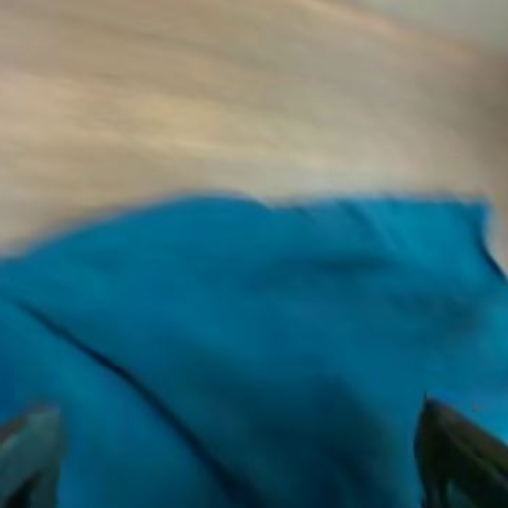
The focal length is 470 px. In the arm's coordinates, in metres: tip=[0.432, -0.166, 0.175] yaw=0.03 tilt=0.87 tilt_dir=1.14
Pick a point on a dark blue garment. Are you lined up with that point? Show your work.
Dark blue garment: at (238, 331)
Going straight down, the gripper lands at: (84, 406)
Error right in the picture ≈ 0.096 m
Error up in the picture ≈ 0.049 m
Picture right, in the arm's axes = (cos(yaw), sin(yaw)) = (cos(0.03), sin(0.03)) = (1.000, 0.030)
Picture up, in the arm's axes = (-sin(yaw), cos(yaw)) = (-0.030, 1.000)
Move = error right * picture right + error up * picture up = 0.096 * (1.000, 0.030) + 0.049 * (-0.030, 1.000) = (0.095, 0.052) m
New position = tip + move = (0.432, -0.166) + (0.095, 0.052) = (0.527, -0.114) m
Distance to move = sqrt(0.095^2 + 0.052^2) = 0.108 m
Lined up (within 0.02 m)? 0.108 >= 0.02, so no
